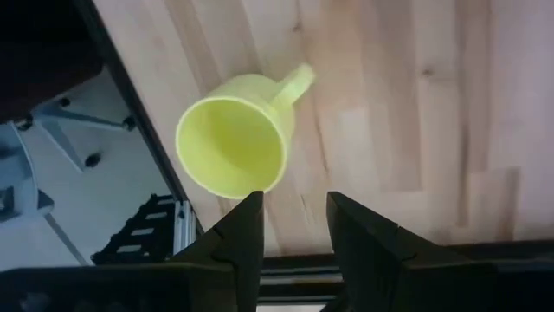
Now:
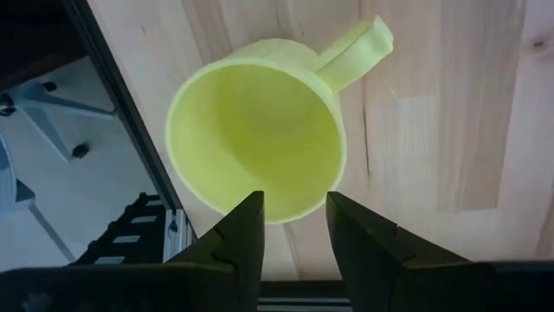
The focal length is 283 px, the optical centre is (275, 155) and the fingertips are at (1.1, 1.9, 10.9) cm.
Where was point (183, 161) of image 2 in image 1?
[189, 158]
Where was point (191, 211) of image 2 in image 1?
[195, 202]
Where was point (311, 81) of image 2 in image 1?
[266, 111]
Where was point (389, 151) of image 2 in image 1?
[338, 149]
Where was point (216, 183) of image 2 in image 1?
[211, 173]
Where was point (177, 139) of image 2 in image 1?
[184, 145]
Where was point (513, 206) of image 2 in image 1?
[434, 188]
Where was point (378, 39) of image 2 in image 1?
[300, 83]
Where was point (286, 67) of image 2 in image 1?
[249, 100]
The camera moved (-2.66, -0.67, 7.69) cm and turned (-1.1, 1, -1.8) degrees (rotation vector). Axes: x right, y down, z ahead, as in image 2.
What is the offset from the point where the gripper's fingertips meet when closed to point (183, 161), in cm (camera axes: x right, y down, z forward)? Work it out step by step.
Same point in image 1: (189, 158)
Lens distortion: small, but the point shifts too little to triangulate reliably
Estimated depth ≈ 14.5 cm
Right of the camera = (x - centre x) × depth / focal length = (183 - 275) × 14.5 / 283 = -4.7 cm
Down from the camera = (y - centre y) × depth / focal length = (161 - 155) × 14.5 / 283 = 0.3 cm
From the fingertips = (right, down, depth) - fingertips = (-4.7, 0.3, 14.5) - (1.1, 1.9, 10.9) = (-5.8, -1.6, 3.6) cm
Between the fingers? no
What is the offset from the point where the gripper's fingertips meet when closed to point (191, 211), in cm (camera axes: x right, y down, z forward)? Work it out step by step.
Same point in image 1: (195, 202)
Lens distortion: small
Corrected for the turn = (195, 202) rotated by (1.1, -1, 1.8) degrees = (189, 194)
Parallax in y = 194 - 211 = -17 px
Pixels from centre = 194 - 155 = 39 px
Depth = (focal length × move down - pixels from centre × move ahead) / parallax = (283 × (-0.67) - 39 × 7.69) / (-17) = (-189.61 - 299.91) / (-17) = -489.52 / (-17) = 28.8 cm
Right of the camera = (x - centre x) × depth / focal length = (191 - 275) × 28.8 / 283 = -8.5 cm
Down from the camera = (y - centre y) × depth / focal length = (211 - 155) × 28.8 / 283 = 5.7 cm
From the fingertips = (right, down, depth) - fingertips = (-8.5, 5.7, 28.8) - (1.1, 1.9, 10.9) = (-9.6, 3.8, 17.9) cm
Between the fingers? no
